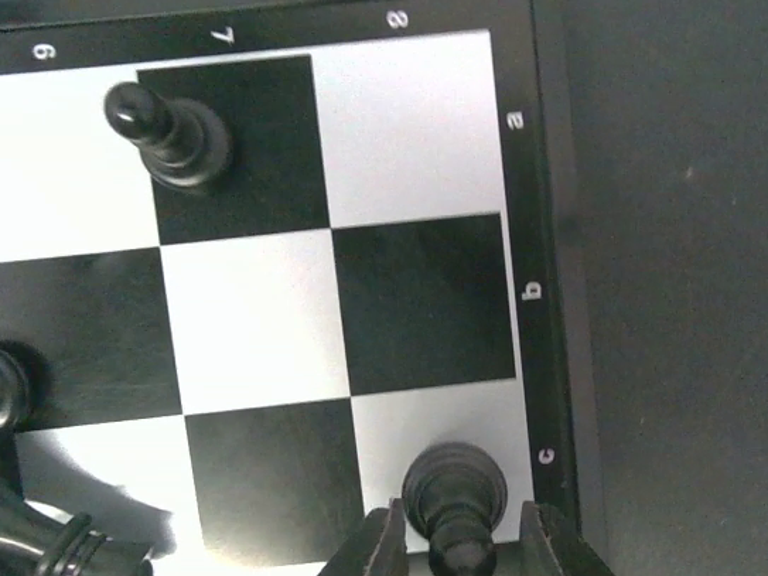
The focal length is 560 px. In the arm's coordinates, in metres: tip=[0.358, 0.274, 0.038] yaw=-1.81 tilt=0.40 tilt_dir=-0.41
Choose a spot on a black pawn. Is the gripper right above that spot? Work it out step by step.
Black pawn: pixel (170, 135)
Spot straight below the gripper: (462, 534)
Error right in the image: about -0.045 m
Error up in the image: about 0.065 m
Image right, in the arm's axes = (cos(yaw), sin(yaw)) = (cos(-1.81), sin(-1.81)) = (-0.237, -0.972)
Image up, in the arm's axes = (-sin(yaw), cos(yaw)) = (0.972, -0.237)
Move = error right * image right + error up * image up = -0.045 * (-0.237, -0.972) + 0.065 * (0.972, -0.237) = (0.074, 0.028) m
Target = tip + move = (0.358, 0.274) + (0.074, 0.028) = (0.432, 0.302) m
Length of the move = sqrt(0.074^2 + 0.028^2) = 0.079 m
Lined up (within 0.02 m)? 0.079 >= 0.02, so no
